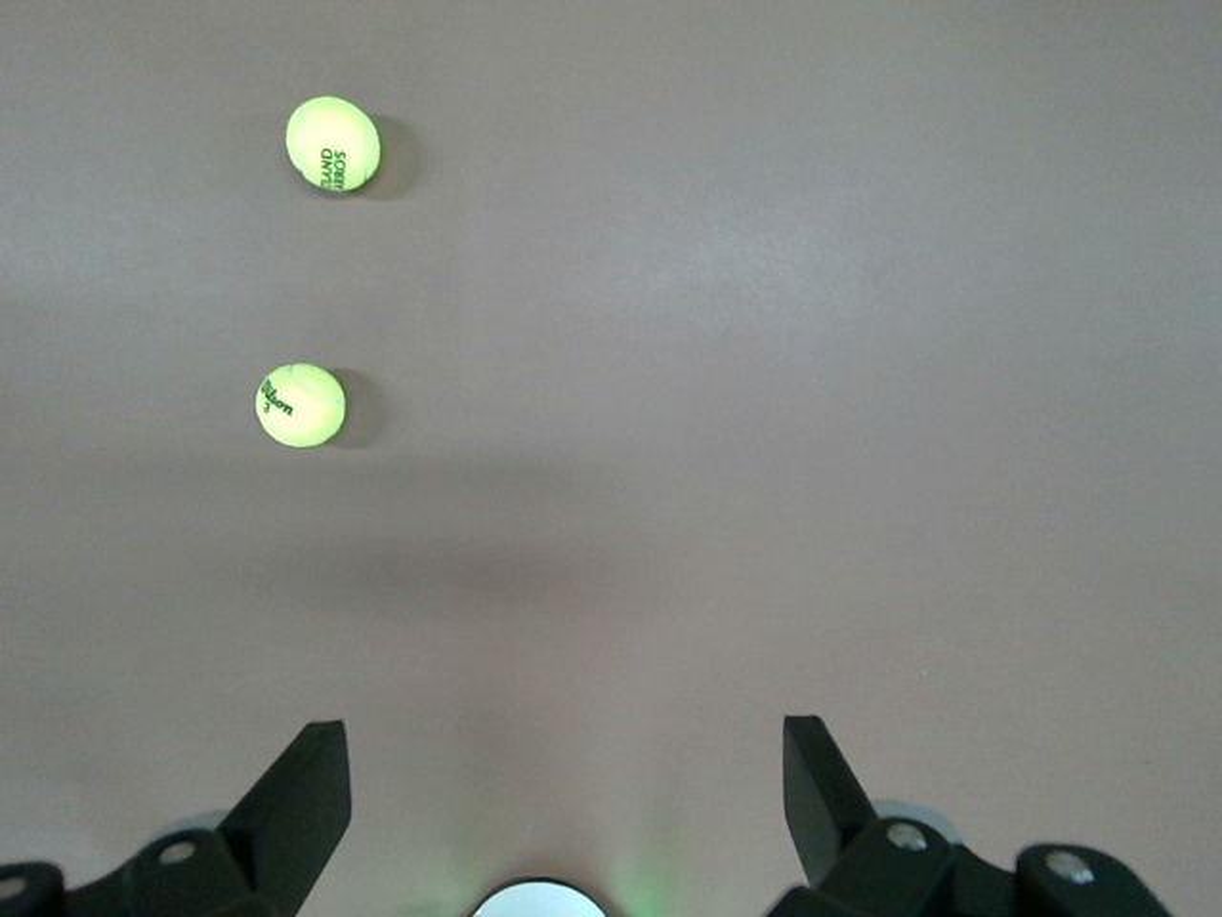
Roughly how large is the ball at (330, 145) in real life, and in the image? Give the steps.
Physical size ≈ 6.5 cm
Edges: (302, 174), (362, 113)
Size in the image = √((362 - 302)² + (174 - 113)²) = 86 px
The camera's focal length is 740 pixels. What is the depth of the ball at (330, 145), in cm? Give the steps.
Distance from the camera = focal length × physical size / size in the image = 740 × 6.5 / 86 = 55.9 cm
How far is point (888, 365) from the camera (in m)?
0.631
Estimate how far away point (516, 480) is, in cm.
64.7
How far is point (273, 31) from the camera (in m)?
0.590
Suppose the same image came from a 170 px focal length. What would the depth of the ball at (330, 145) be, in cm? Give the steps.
Distance from the camera = focal length × physical size / size in the image = 170 × 6.5 / 86 = 12.8 cm
